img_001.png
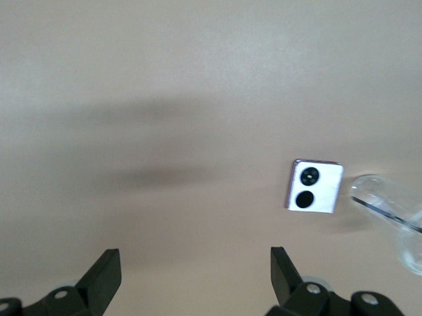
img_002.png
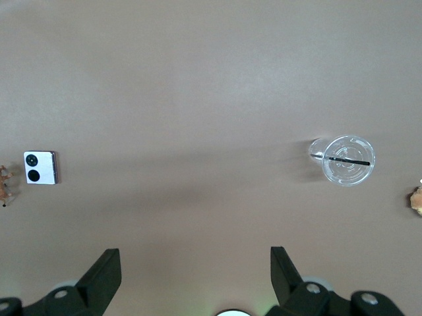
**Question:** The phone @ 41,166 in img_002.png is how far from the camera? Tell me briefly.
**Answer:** Estimated at 653 millimeters.

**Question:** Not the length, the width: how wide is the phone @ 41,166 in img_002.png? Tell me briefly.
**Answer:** 85 millimeters, roughly.

